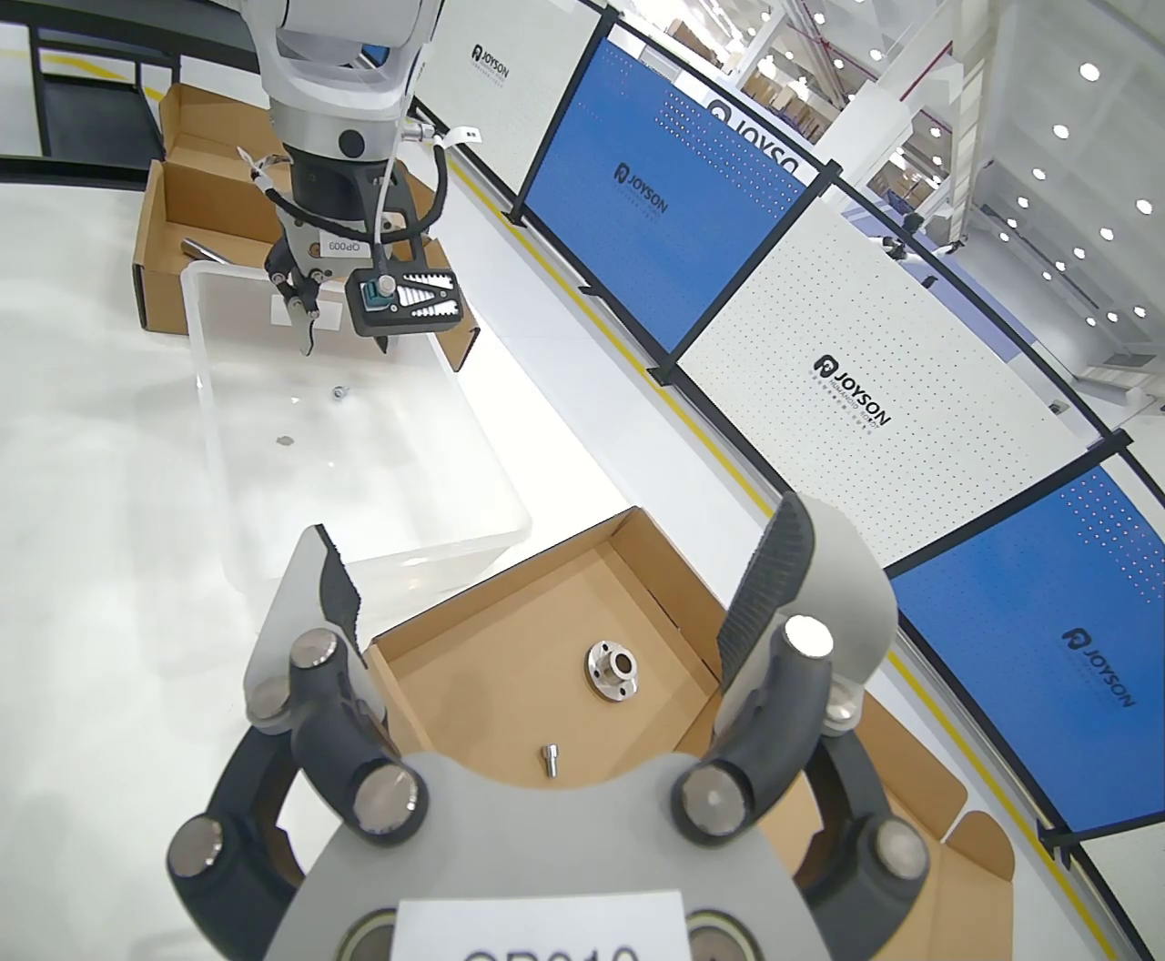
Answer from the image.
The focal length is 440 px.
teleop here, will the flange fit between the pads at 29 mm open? No
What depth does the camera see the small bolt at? 313 mm
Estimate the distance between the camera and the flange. 372 mm
